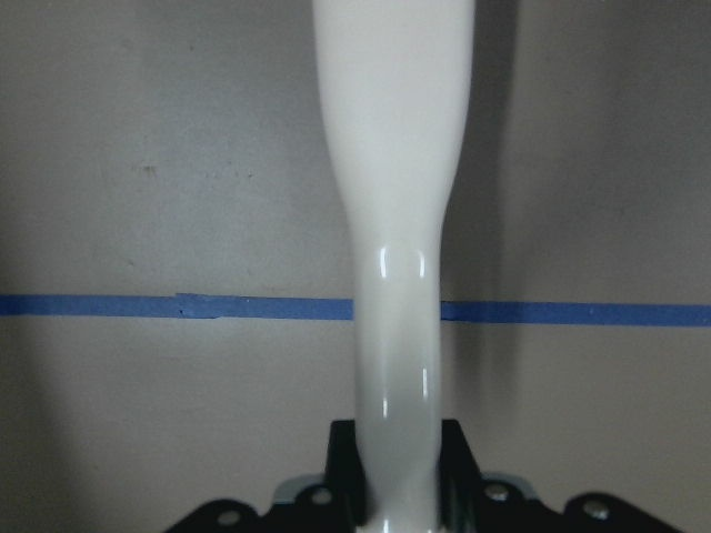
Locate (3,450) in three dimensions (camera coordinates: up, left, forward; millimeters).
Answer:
(-89, 172, 250)

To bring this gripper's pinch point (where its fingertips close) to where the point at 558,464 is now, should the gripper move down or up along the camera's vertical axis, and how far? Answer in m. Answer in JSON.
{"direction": "down", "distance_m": 0.035}

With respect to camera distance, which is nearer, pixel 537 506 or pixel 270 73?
pixel 537 506

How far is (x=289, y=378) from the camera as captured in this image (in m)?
0.23

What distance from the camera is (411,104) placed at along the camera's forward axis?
13.1 centimetres

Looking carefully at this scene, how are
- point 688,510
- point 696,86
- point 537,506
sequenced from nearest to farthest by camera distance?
point 537,506 → point 696,86 → point 688,510

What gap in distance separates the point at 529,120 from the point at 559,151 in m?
0.02

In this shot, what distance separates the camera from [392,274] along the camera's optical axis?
0.14 meters

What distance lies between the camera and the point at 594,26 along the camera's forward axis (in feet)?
0.58

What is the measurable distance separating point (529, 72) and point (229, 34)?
0.353 feet

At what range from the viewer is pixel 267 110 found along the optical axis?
19.1 cm

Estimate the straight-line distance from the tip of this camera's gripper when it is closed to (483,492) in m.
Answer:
0.05

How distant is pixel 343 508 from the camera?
0.367ft

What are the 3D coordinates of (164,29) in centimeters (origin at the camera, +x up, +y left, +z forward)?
(8.5, 6.8, 18.3)

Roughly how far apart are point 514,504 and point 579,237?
12.6cm

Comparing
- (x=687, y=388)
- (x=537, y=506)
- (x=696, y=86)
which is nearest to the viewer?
(x=537, y=506)

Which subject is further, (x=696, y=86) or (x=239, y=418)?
(x=239, y=418)

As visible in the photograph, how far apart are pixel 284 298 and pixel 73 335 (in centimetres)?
9.6

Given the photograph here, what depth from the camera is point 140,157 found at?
0.20m

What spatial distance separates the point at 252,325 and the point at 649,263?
0.542 ft

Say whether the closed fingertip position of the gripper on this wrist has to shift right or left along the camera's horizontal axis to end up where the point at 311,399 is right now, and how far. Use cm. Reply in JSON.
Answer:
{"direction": "left", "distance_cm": 3.3}

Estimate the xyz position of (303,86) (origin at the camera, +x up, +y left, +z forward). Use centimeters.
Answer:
(6.6, 1.9, 18.8)

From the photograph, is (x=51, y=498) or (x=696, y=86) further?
(x=51, y=498)

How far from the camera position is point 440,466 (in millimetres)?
141

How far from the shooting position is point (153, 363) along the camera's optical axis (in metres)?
0.23

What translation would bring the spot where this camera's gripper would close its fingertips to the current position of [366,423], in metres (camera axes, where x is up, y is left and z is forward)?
(0.015, 0.010, -0.019)

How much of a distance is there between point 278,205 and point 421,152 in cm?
8.5
